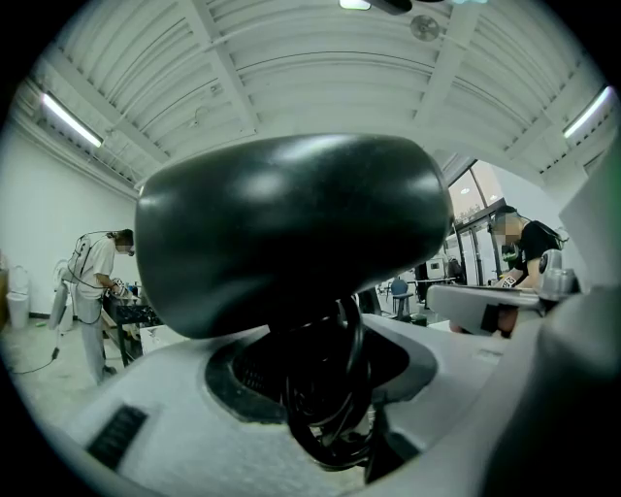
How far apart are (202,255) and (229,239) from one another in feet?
0.040

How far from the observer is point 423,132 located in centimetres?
122.5

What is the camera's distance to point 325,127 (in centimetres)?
131.3

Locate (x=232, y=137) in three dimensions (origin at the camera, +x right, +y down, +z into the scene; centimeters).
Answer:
(-97.4, -130.3, 137.1)

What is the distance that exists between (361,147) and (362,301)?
1.560 m

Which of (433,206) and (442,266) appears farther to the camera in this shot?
(442,266)

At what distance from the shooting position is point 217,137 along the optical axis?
4.560ft

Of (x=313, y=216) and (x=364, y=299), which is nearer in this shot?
(x=313, y=216)

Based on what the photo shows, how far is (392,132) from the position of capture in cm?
126.9

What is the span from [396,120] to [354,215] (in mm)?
2008

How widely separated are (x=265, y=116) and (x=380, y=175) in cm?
203.9

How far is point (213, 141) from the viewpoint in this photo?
140.3cm

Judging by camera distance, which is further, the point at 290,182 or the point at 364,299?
the point at 364,299

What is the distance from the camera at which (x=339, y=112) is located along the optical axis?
124.1 cm

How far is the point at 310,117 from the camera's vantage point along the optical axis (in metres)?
1.290

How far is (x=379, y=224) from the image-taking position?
62 millimetres

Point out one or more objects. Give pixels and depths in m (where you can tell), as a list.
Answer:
- black hair dryer [291,233]: 0.054 m
- cord [335,417]

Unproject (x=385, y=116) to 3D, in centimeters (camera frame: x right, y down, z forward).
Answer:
(78.5, -142.6, 119.8)
